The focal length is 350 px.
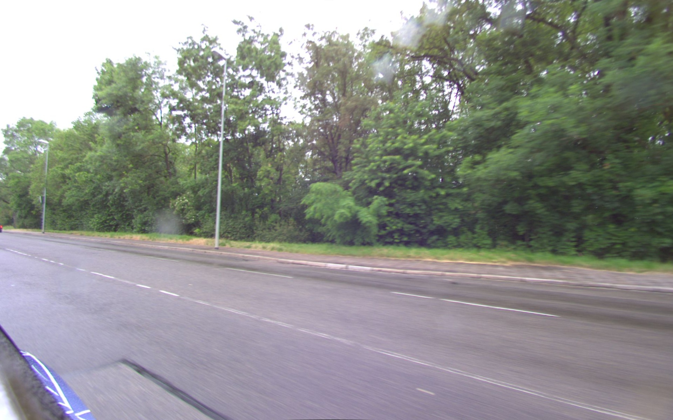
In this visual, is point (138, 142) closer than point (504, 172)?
No

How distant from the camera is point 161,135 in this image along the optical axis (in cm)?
2590

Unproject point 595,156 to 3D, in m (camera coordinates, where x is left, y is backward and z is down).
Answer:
(-10.42, -13.82, -2.03)

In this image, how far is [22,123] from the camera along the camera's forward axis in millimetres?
55720

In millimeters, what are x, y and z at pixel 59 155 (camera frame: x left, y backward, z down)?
(33493, -43015, -6324)

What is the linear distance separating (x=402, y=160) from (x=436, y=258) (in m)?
4.56

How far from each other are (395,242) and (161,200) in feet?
71.2

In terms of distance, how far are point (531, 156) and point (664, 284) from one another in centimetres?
567

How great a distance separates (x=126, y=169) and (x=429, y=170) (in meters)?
25.0

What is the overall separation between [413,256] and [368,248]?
7.04 feet

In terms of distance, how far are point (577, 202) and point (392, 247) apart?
23.6 ft

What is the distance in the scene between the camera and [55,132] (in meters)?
53.7

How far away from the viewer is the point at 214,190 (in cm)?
2285

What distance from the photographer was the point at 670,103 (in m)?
11.5

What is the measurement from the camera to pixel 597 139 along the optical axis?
537 inches

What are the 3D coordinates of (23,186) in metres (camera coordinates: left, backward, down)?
(46.69, -53.05, -3.37)

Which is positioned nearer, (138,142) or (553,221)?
(553,221)

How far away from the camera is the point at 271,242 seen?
61.8ft

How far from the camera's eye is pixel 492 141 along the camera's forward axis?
50.7 ft

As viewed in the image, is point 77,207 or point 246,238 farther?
point 77,207

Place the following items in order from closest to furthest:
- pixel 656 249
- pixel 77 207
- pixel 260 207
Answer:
pixel 656 249 → pixel 260 207 → pixel 77 207

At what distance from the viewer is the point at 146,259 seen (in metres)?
13.3

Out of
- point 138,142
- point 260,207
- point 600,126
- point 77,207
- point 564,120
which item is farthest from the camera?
point 77,207
